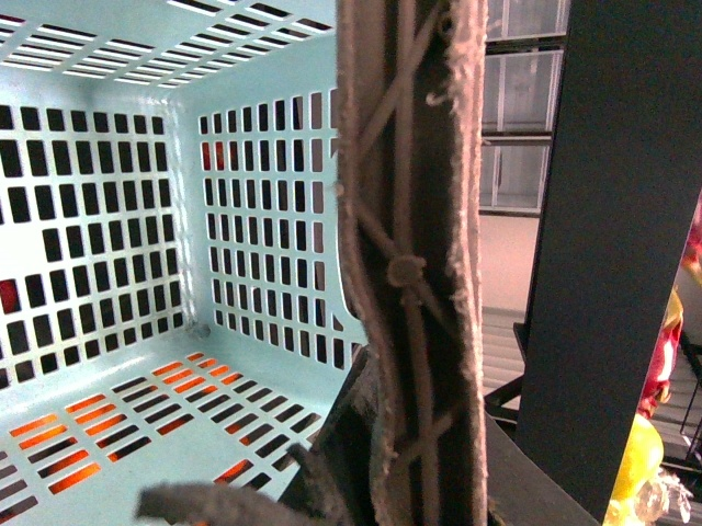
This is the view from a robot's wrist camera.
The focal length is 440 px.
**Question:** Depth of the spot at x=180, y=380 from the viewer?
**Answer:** About 0.330 meters.

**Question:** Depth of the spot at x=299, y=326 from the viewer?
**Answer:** About 0.322 meters.

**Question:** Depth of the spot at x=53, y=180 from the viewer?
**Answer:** About 0.277 meters.

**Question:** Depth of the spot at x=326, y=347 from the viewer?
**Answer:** About 0.313 meters.

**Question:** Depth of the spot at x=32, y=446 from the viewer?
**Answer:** About 0.262 meters.

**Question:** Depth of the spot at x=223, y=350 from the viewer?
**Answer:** About 0.364 meters.

